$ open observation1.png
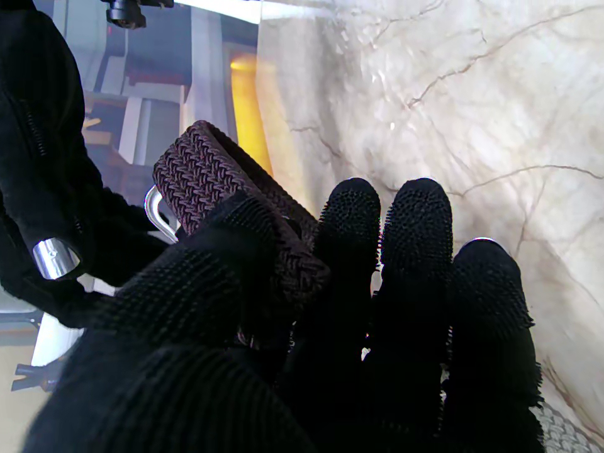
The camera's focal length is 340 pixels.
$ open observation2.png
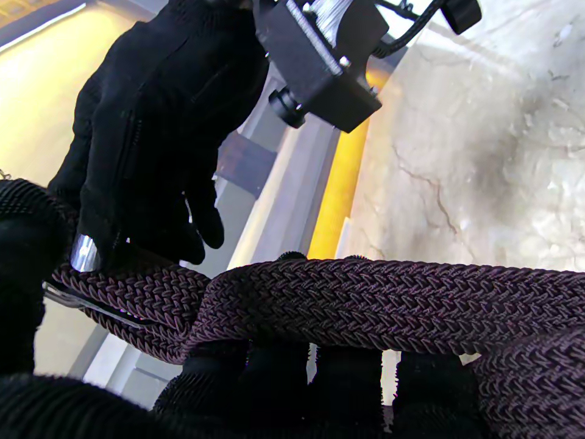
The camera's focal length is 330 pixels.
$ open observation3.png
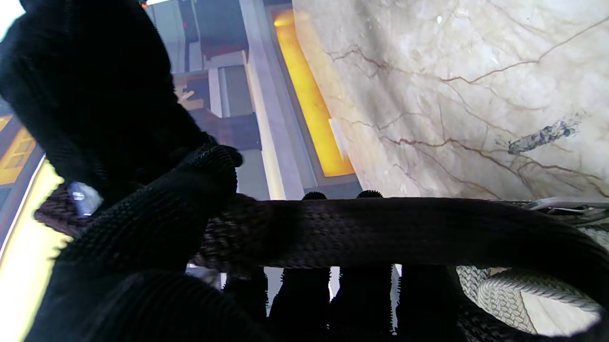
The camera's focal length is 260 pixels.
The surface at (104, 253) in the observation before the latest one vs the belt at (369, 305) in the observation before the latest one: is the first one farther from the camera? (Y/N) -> Y
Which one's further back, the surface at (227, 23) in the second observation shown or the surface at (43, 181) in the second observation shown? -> the surface at (43, 181) in the second observation shown
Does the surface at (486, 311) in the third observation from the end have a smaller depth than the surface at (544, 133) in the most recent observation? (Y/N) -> Y
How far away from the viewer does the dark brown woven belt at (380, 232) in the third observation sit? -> 3.5 in
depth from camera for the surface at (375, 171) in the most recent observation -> 16.5 in
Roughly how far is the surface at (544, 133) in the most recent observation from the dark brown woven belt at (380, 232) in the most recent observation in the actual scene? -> 4.9 in
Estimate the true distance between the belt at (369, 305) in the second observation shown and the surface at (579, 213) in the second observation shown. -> 7.7 in
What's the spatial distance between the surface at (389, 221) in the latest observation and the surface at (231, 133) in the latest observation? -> 21.3 in
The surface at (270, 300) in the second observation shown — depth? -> 4.0 in
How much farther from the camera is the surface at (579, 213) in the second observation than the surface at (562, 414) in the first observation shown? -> 3.5 in
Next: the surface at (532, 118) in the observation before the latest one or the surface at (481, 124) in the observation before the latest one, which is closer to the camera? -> the surface at (532, 118) in the observation before the latest one
